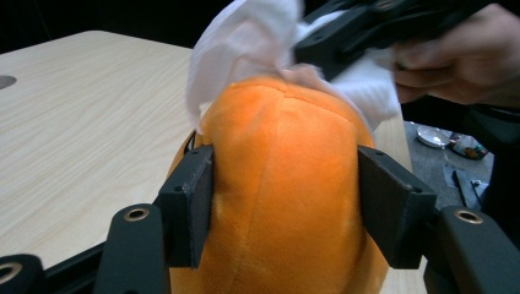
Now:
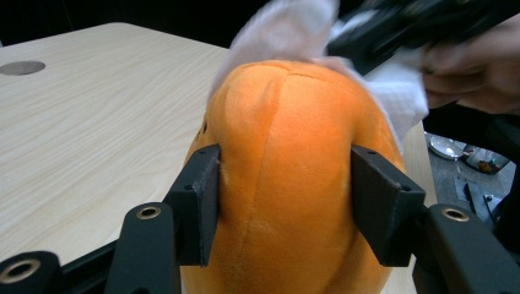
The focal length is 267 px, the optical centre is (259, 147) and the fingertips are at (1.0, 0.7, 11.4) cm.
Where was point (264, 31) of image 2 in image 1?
[224, 34]
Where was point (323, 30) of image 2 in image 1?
[289, 31]
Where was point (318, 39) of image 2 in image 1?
[284, 42]
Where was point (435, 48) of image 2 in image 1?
[407, 44]
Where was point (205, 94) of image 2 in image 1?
[183, 101]
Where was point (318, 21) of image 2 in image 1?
[282, 22]
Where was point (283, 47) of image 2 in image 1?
[247, 51]
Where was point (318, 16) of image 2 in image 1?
[282, 16]
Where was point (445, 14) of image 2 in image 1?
[416, 10]
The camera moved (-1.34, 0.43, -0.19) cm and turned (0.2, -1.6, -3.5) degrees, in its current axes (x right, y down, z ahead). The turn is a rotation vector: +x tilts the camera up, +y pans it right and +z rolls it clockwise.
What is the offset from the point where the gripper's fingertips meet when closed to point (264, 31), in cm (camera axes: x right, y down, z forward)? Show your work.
Match in image 1: (224, 34)
Lens distortion: small
With the camera's turn undone = (224, 34) rotated by (-0.2, 1.6, 3.5) degrees = (238, 34)
Disparity in x = 238 - 264 = -26 px
Pixels from centre = 238 - 259 = -21 px
Depth = (focal length · move right - pixels from centre · move ahead) / disparity = (267 · (-1.34) - (-21) · (-0.19)) / (-26) = (-357.78 - 3.99) / (-26) = -361.77 / (-26) = 13.9 cm
Right of the camera = (x - centre x) · depth / focal length = (264 - 259) · 13.9 / 267 = 0.3 cm
Down from the camera = (y - centre y) · depth / focal length = (31 - 147) · 13.9 / 267 = -6.0 cm
From the fingertips = (right, down, depth) - fingertips = (0.3, -6.0, 13.9) - (1.0, 0.7, 11.4) = (-0.7, -6.7, 2.5) cm
Is that point where the fingertips would close? no
